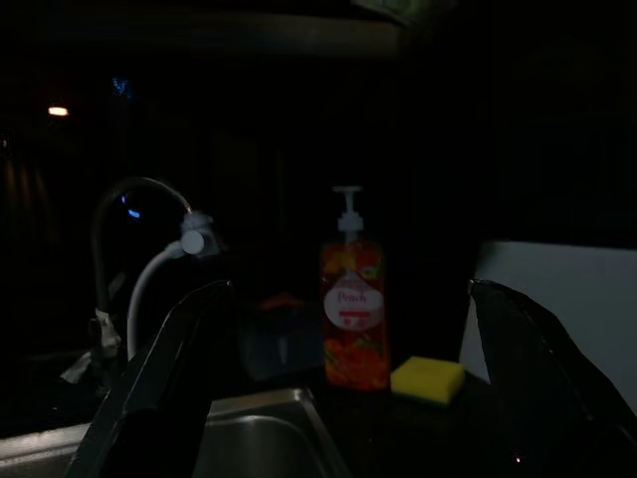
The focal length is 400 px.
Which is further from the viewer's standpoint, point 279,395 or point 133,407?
point 279,395

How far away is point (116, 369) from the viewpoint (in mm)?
531

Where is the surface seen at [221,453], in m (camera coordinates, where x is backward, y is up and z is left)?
(-0.519, -0.287, 0.123)

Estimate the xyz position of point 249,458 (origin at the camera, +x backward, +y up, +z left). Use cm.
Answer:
(-51.3, -29.1, 8.6)

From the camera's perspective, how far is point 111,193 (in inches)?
19.99

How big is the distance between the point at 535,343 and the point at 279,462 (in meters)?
0.495

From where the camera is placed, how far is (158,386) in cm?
6.7

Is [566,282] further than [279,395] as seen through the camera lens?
No

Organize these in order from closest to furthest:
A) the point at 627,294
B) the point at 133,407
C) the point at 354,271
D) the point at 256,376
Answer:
1. the point at 133,407
2. the point at 627,294
3. the point at 354,271
4. the point at 256,376

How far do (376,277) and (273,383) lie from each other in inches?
8.81

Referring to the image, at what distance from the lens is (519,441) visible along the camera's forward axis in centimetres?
8.2

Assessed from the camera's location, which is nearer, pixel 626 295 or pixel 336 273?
pixel 626 295

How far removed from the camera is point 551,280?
45.3 centimetres

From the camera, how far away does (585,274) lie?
42.2 cm

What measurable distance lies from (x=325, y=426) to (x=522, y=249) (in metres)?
0.321

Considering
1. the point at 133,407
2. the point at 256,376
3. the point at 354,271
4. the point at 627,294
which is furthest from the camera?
the point at 256,376

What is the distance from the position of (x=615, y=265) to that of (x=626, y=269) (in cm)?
1.1

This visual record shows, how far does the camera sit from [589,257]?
0.423m

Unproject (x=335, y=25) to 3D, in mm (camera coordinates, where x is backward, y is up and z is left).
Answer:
(-595, 307, -29)

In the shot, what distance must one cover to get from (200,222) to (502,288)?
1.393 ft

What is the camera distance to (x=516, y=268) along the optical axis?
499 millimetres

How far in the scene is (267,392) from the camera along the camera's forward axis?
556mm

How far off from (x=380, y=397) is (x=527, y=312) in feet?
1.531
